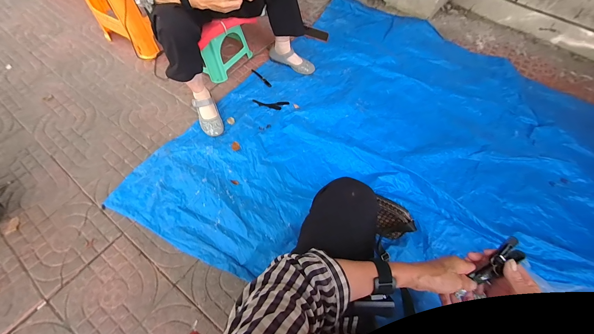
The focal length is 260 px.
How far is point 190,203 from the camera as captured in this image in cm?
88.7

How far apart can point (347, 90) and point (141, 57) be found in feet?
3.209

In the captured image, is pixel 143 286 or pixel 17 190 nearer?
pixel 143 286

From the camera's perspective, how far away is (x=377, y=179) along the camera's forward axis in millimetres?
961

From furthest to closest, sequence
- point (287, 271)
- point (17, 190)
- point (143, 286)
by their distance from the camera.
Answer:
point (17, 190) → point (143, 286) → point (287, 271)

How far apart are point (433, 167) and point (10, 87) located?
6.121 feet

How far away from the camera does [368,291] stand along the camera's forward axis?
0.398 meters

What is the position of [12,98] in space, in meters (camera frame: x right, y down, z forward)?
(-1.259, -0.304, 1.130)

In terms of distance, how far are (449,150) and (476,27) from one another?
79.3 centimetres

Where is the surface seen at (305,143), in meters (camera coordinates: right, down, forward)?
(0.036, -0.096, 1.036)

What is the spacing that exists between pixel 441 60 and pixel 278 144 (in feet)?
2.980

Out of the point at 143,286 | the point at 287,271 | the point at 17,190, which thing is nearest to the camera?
the point at 287,271

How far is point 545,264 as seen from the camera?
0.795 metres

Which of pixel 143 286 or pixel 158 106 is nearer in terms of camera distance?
pixel 143 286

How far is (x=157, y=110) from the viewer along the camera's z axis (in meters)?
1.082

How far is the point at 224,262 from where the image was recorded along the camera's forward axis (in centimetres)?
80.6

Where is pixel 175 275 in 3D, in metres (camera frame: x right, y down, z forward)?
(-0.374, 0.334, 0.785)

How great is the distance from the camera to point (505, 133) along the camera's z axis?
1074 millimetres

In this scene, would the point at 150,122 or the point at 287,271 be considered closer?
the point at 287,271

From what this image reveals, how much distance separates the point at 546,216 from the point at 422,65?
0.794 m

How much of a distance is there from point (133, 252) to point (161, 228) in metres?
0.104

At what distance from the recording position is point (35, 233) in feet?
2.700

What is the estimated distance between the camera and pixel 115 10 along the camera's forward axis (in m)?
1.075
